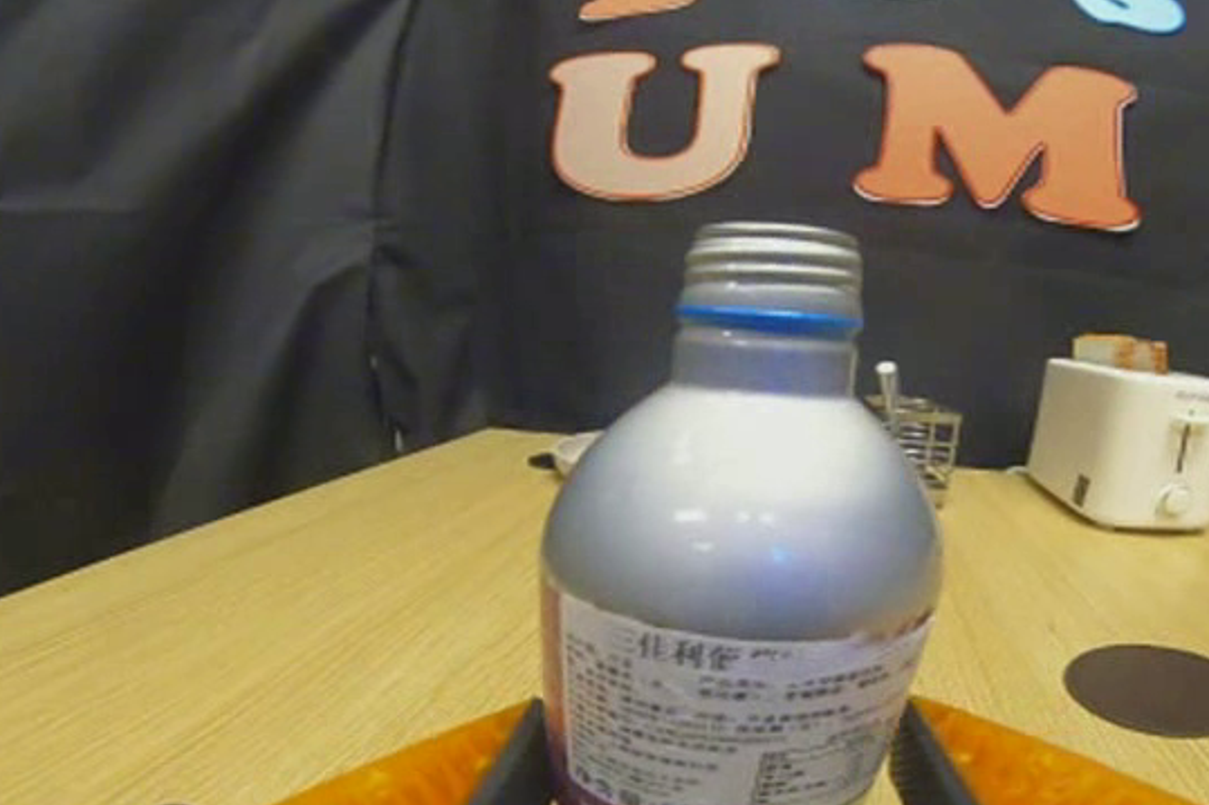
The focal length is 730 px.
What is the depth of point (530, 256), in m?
1.057
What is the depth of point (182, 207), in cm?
75.9
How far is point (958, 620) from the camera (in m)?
0.392
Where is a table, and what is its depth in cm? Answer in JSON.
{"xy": [259, 655], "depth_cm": 32.0}
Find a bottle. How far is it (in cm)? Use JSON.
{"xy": [736, 588], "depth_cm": 10.9}
